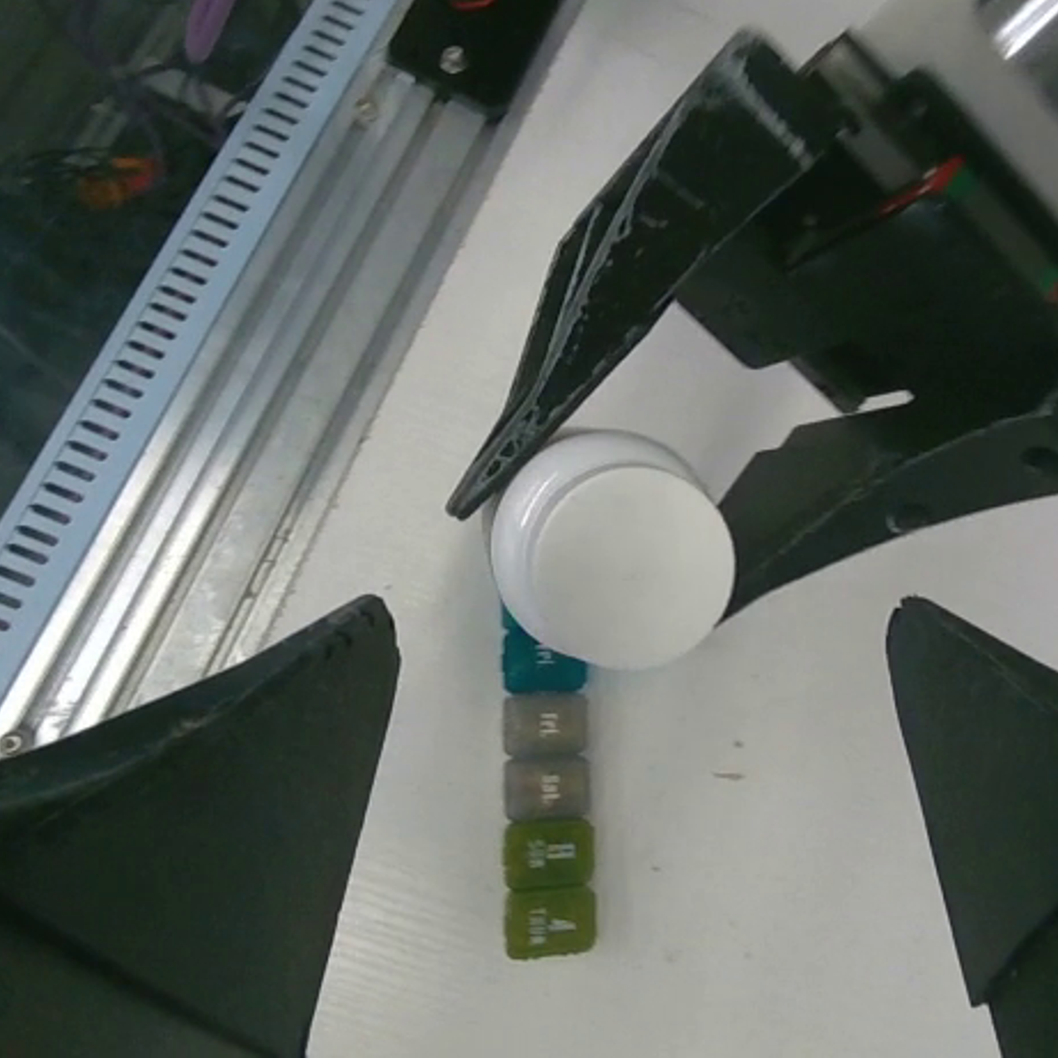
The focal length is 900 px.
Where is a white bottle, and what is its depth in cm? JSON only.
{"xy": [607, 535], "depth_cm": 16.5}
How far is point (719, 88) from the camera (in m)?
0.134
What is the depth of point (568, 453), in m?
0.179
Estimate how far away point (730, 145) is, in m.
0.141
